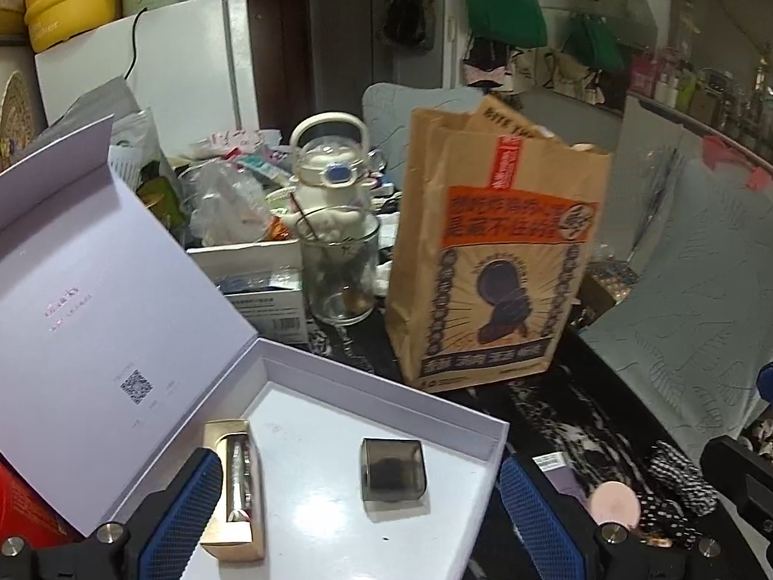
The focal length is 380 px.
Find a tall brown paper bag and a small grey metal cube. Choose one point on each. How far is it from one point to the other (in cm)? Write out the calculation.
Tall brown paper bag: pixel (491, 275), depth ≈ 27.5 cm
Small grey metal cube: pixel (392, 475), depth ≈ 26.1 cm
Offset across the image ≈ 16.4 cm
Depth offset = 27.5 − 26.1 = 1.4 cm
Straight-line distance = √(offset across the image² + depth offset²) = √(16.4² + 1.4²) = 16.5 cm
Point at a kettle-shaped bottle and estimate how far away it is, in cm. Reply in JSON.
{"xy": [329, 175], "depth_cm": 40.1}
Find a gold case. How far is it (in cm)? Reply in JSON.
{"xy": [236, 503], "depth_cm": 23.5}
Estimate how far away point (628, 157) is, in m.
1.16
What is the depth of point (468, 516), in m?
0.27
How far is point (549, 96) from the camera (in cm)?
167.4
